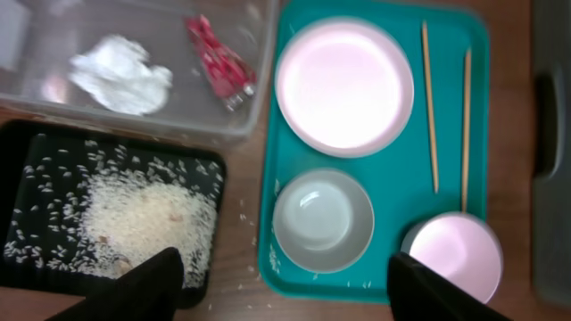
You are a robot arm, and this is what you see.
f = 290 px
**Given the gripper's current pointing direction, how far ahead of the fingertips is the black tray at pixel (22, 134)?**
For the fingertips to be even with the black tray, the arm must advance 258 mm.

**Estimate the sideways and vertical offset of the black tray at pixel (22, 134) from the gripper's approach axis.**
The in-plane displacement from the gripper axis to the black tray at pixel (22, 134) amounts to 322 mm to the left and 52 mm down.

